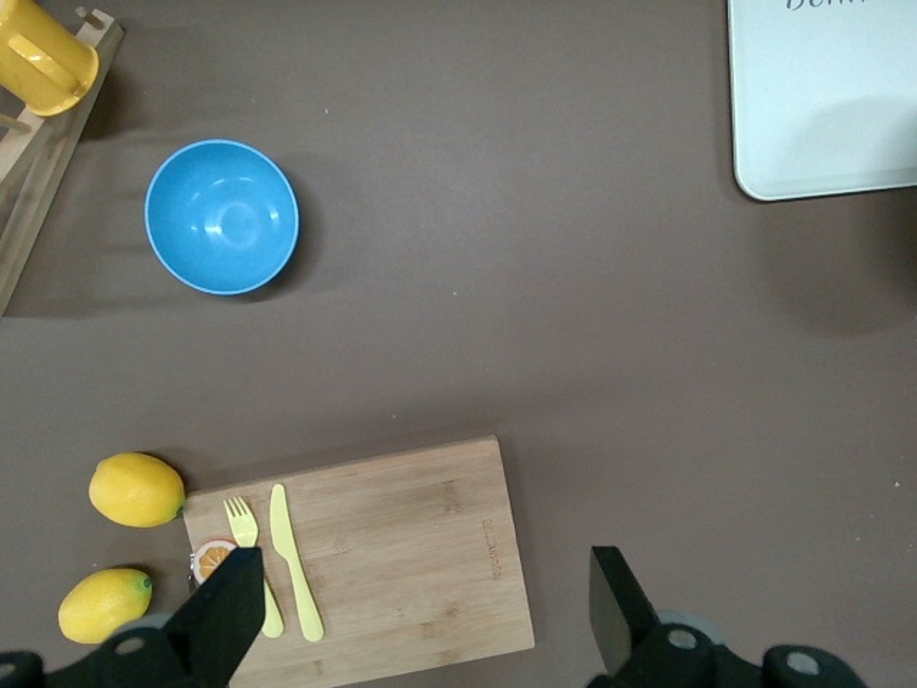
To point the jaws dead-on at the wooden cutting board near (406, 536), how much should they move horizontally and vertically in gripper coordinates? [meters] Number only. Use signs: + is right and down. [-0.05, 0.16]
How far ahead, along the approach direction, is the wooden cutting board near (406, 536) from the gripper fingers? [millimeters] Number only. 393
